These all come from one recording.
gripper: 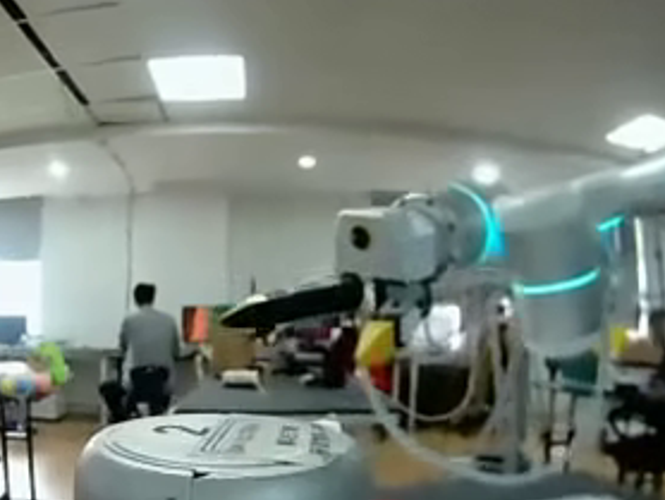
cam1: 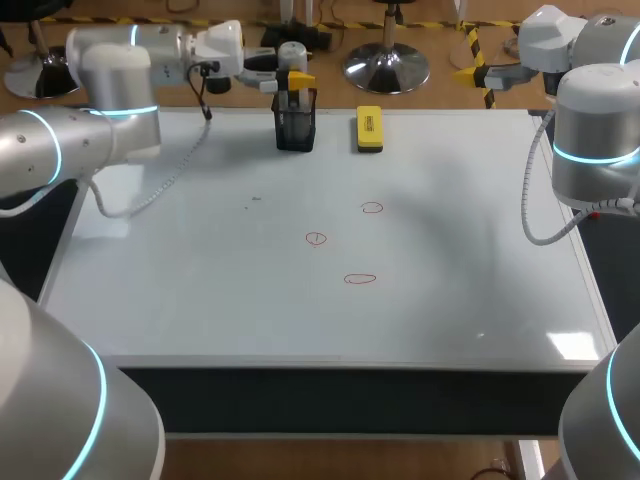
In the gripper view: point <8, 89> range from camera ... 9.3 ft
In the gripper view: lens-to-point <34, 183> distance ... 14.1 ft
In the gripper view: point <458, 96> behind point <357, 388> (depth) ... 5.3 ft
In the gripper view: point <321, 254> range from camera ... 16.2 ft
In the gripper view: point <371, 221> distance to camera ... 1.5 ft
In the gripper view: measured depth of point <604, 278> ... 1.6 ft
